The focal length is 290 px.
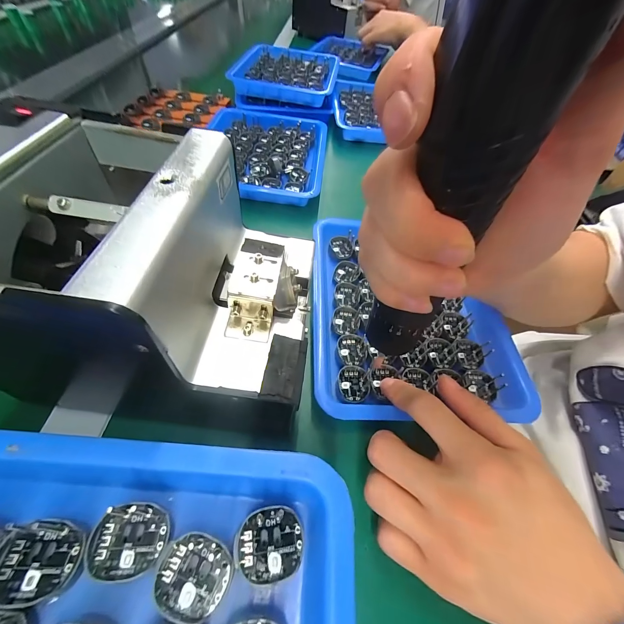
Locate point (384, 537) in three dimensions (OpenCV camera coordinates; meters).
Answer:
(0.041, 0.128, 0.163)

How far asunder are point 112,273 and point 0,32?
1.171m

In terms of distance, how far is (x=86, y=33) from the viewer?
2.912 feet

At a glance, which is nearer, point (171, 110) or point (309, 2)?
point (171, 110)

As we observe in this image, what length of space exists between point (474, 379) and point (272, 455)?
19.2cm

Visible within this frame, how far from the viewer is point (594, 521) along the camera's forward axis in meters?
0.226

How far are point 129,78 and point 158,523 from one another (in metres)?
1.651

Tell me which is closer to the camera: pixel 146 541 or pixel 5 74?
pixel 146 541

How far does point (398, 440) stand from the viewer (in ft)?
0.574

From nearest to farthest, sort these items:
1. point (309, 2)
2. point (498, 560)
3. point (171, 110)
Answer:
point (498, 560)
point (171, 110)
point (309, 2)

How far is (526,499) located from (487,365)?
11.5cm

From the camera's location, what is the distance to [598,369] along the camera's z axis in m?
0.259

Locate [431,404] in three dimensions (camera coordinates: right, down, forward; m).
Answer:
(0.075, 0.058, 0.179)

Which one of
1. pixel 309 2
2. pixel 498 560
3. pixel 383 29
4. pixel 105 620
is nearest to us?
pixel 105 620

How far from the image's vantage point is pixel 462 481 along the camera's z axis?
0.501 feet

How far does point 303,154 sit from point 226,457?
1.368 ft

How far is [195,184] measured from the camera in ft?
0.434

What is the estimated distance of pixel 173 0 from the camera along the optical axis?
1.518m

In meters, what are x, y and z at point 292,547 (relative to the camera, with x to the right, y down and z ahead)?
(-0.008, 0.097, 0.118)

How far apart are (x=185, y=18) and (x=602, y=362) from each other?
2541 mm

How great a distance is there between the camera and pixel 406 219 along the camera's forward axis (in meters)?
0.109

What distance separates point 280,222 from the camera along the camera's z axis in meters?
0.360

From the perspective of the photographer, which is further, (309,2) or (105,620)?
(309,2)
